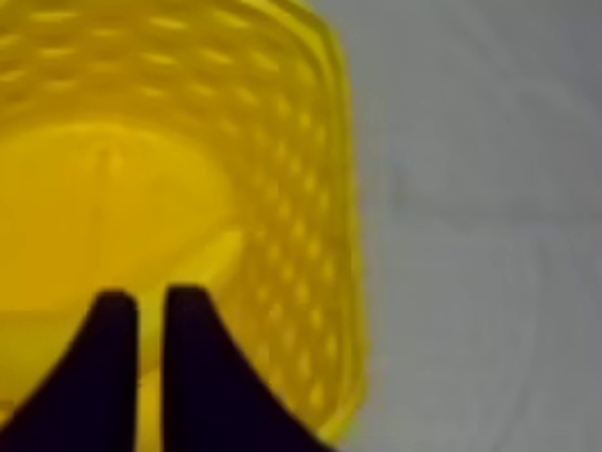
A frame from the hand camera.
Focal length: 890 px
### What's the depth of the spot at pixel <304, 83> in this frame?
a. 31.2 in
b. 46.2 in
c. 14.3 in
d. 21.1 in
c. 14.3 in

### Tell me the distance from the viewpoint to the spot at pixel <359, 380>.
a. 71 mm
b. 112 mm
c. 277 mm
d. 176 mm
c. 277 mm

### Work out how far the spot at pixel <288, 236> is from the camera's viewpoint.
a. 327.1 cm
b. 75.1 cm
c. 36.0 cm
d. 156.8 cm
c. 36.0 cm

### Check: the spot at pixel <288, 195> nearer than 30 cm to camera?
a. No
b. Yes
a. No

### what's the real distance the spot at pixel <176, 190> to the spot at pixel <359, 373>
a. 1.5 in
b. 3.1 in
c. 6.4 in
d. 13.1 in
c. 6.4 in

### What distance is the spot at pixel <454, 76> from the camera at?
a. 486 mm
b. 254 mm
a. 486 mm

